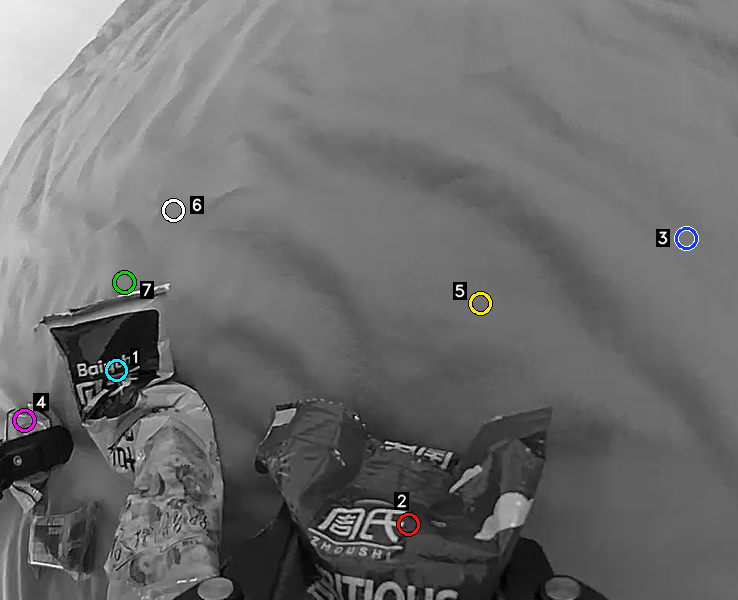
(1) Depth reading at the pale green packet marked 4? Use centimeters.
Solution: Approx. 17.5cm.
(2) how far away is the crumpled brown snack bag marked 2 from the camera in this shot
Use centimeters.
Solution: Approx. 8.3cm.
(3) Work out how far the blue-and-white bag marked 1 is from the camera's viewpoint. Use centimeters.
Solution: Approx. 14.3cm.
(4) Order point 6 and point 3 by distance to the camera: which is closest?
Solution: Point 3.
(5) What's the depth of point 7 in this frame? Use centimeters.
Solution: Approx. 19.7cm.
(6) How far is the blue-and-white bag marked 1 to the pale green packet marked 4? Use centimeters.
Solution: Approx. 8.9cm.
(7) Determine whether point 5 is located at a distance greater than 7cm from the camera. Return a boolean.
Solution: True
